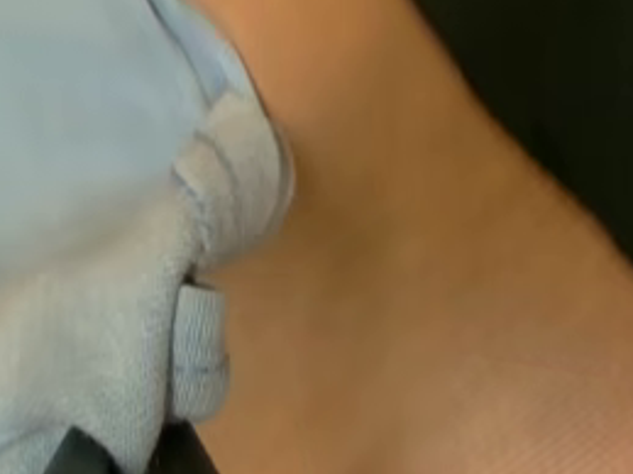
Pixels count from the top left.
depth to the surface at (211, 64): 34.9 cm
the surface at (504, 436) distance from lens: 37.5 cm
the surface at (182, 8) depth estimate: 34.5 cm
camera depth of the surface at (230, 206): 35.3 cm
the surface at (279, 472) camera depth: 37.3 cm
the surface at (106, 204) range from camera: 34.8 cm
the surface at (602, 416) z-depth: 37.6 cm
